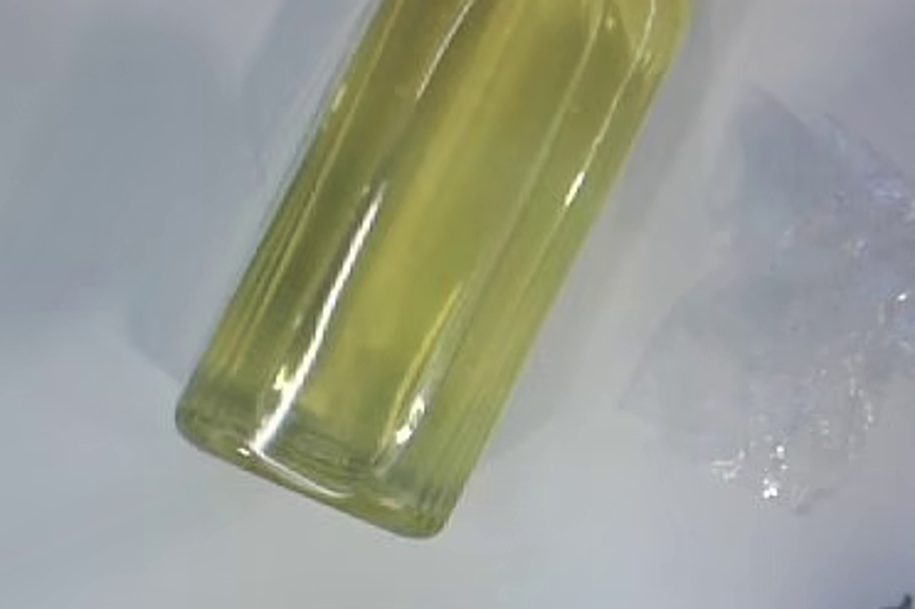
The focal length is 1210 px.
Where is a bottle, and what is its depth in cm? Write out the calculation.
Location: (492, 97)
Edges: (339, 83), (597, 210)
Span in pixels = √((597 - 339)² + (210 - 83)²) = 288 px
Real span ≈ 5.7 cm
Distance from the camera = focal length · real span / span in pixels = 1210 · 5.7 / 288 = 23.9 cm
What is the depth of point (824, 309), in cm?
31.6
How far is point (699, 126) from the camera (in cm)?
30.5
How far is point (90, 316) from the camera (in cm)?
28.1
